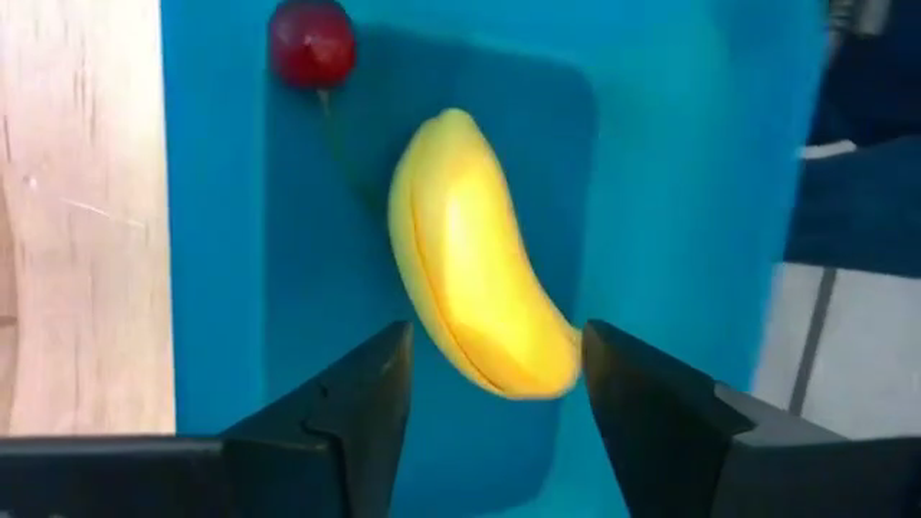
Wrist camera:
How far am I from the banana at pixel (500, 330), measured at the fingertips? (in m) Estimated at 0.015 meters.
